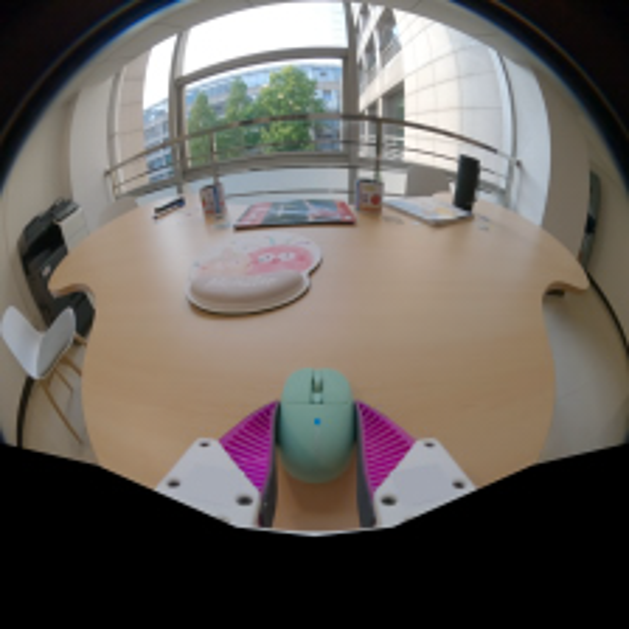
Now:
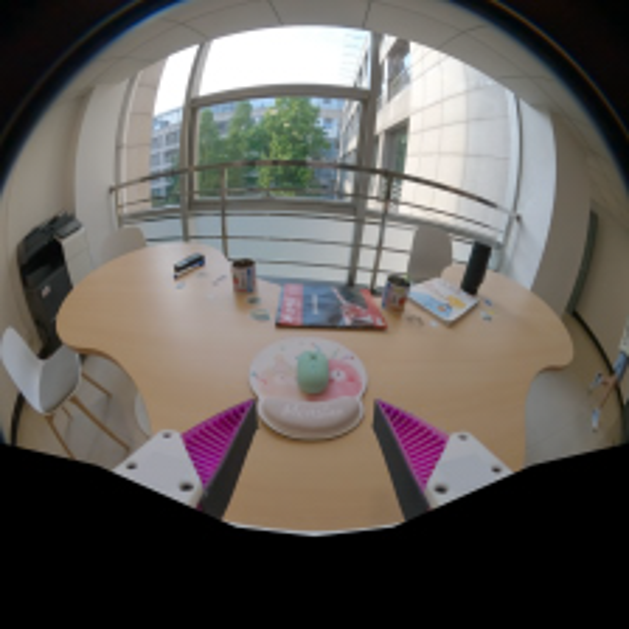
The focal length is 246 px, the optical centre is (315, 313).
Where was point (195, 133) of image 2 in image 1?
[183, 109]
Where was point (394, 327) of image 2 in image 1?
[366, 223]
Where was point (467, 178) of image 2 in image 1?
[465, 129]
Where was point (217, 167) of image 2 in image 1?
[206, 133]
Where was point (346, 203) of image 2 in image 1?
[339, 152]
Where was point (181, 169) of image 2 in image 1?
[171, 141]
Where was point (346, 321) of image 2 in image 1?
[310, 219]
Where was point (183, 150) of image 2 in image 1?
[172, 124]
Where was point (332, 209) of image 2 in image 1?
[325, 158]
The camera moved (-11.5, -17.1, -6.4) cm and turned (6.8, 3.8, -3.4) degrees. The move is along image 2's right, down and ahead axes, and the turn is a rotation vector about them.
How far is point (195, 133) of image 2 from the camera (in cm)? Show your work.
Match in image 1: (183, 109)
Lens distortion: too large to triangulate
Depth by eye ≈ 145.8 cm
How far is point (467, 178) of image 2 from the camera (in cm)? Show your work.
Match in image 1: (465, 129)
Lens distortion: too large to triangulate
Depth by eye ≈ 182.3 cm
